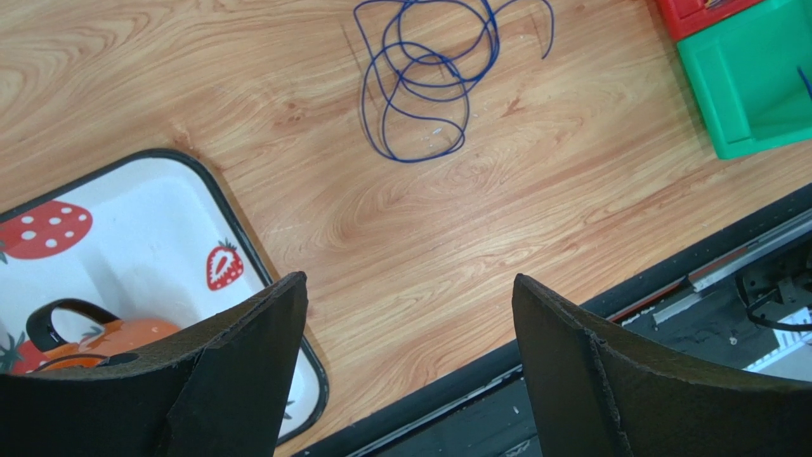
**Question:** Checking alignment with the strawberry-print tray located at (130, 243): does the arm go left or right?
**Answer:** left

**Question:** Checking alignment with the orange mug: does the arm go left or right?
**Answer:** left

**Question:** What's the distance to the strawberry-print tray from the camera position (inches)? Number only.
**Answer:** 13.0

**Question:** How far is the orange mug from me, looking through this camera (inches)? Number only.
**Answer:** 11.4

